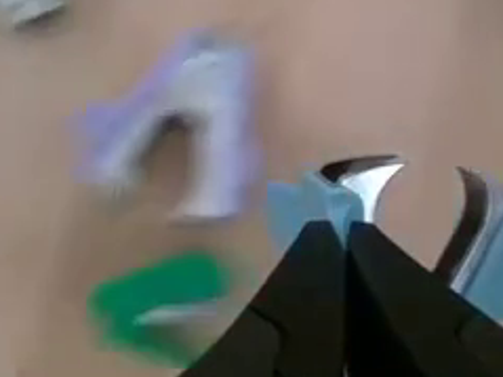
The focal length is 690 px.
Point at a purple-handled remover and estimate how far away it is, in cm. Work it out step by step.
Pixel: (192, 91)
Edge pixels: (85, 135), (251, 120)
Size in pixels = √((251 - 85)² + (135 - 120)²) = 167 px
Real size ≈ 4.9 cm
Depth = focal length × real size / size in pixels = 690 × 4.9 / 167 = 20.2 cm
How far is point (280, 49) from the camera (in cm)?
20.8
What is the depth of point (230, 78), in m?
0.20
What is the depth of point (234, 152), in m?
0.20
